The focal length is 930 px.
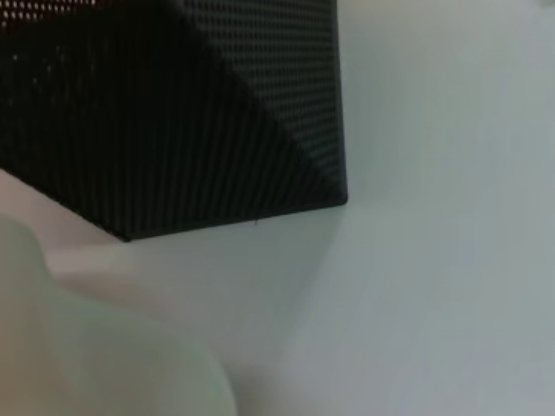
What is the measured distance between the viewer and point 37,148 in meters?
0.218

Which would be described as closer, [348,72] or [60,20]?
[60,20]

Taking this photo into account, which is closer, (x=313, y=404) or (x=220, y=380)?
(x=220, y=380)

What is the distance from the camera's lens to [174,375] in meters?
0.204

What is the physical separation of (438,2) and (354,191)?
63mm

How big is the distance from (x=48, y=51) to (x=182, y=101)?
1.24 inches

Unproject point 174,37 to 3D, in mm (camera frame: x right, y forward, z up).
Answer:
(-20, 177, 33)

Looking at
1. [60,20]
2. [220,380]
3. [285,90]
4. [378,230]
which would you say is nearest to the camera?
[60,20]

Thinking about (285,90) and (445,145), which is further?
(445,145)

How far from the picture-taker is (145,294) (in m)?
0.271

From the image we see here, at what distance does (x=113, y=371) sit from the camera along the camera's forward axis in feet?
0.721

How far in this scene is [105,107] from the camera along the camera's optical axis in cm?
20.2

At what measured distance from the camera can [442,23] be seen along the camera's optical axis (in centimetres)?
26.6

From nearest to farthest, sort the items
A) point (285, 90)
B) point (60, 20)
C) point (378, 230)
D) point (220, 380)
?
point (60, 20) → point (220, 380) → point (285, 90) → point (378, 230)

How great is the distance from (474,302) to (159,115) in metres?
0.092

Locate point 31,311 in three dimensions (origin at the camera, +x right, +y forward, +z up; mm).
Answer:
(-59, 230, -25)

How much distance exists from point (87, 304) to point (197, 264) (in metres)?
0.059

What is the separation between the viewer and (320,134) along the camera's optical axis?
0.242m

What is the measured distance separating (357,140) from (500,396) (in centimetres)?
8.1

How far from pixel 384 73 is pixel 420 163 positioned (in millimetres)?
32

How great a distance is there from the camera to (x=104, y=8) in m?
0.167

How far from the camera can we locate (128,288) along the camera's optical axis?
274 mm

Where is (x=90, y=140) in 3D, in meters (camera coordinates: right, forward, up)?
(-0.043, 0.216, 0.016)
